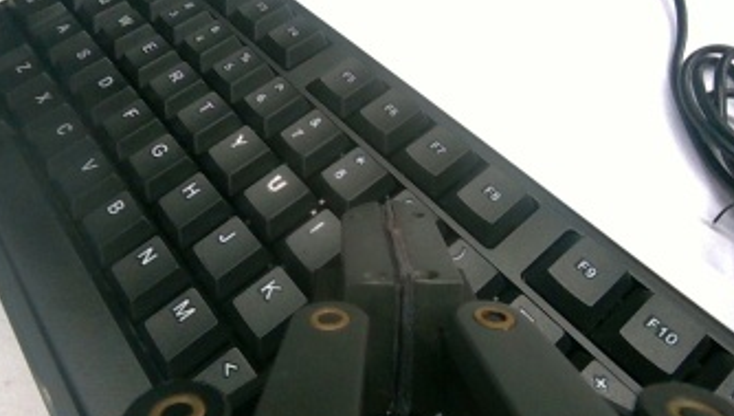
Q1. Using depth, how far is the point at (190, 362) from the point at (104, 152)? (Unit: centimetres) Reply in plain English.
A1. Measured point to point, the point at (190, 362) and the point at (104, 152) are 7.6 cm apart.

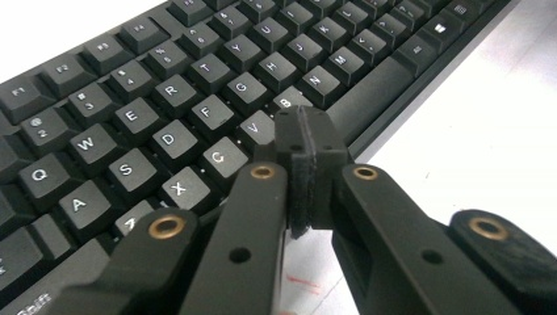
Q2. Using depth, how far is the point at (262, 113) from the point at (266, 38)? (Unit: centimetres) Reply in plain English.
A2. Measured point to point, the point at (262, 113) and the point at (266, 38) are 4.3 cm apart.

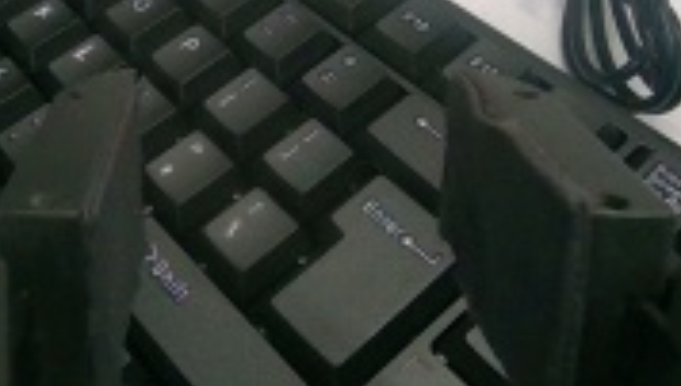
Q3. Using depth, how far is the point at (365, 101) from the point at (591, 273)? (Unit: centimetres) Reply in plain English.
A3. Measured point to point, the point at (365, 101) and the point at (591, 273) are 10.0 cm apart.

